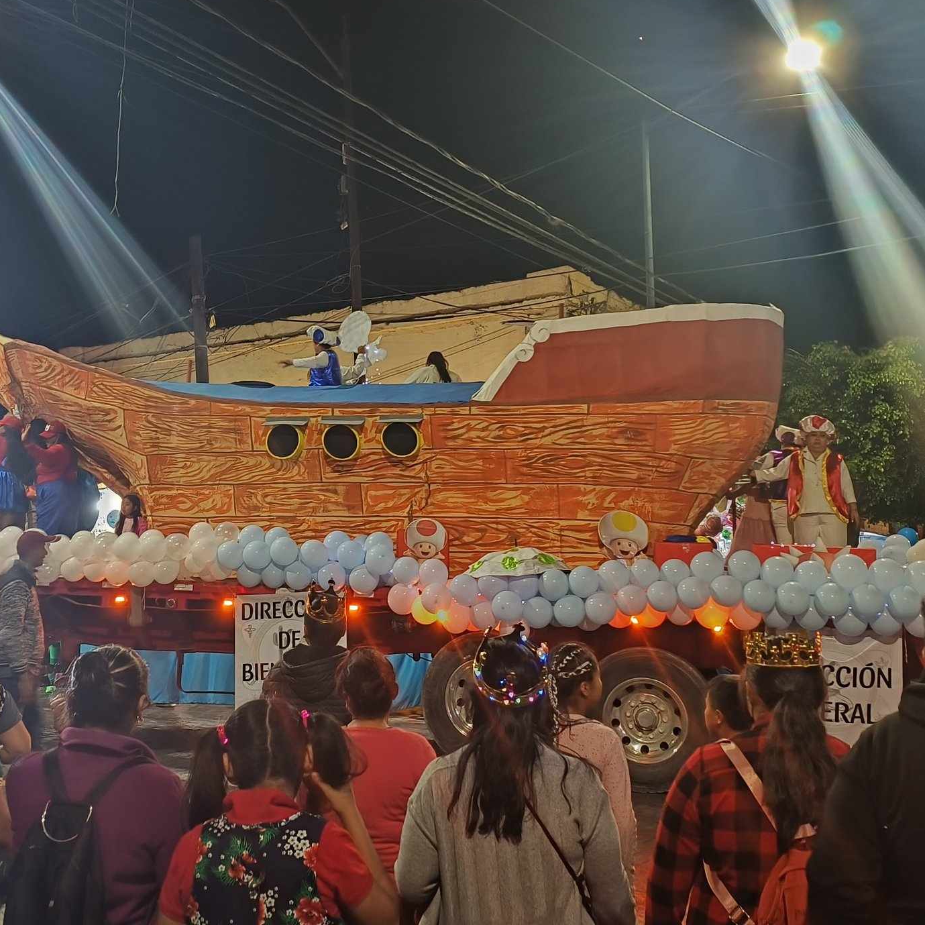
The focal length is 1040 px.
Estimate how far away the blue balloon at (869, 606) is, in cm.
659.0
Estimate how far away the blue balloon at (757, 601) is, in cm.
679.7
